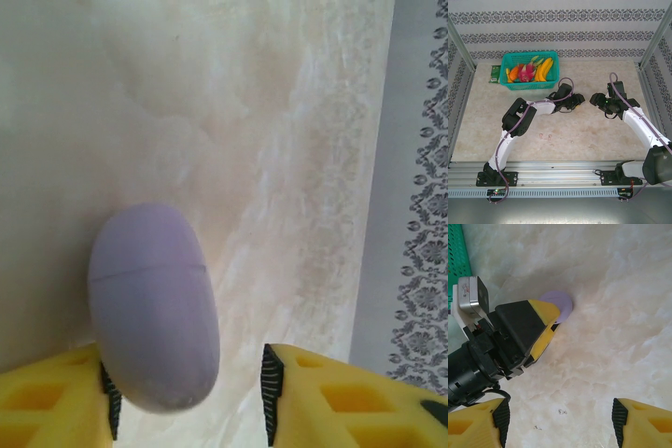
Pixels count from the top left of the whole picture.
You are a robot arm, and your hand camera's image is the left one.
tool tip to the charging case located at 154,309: 3.1 cm
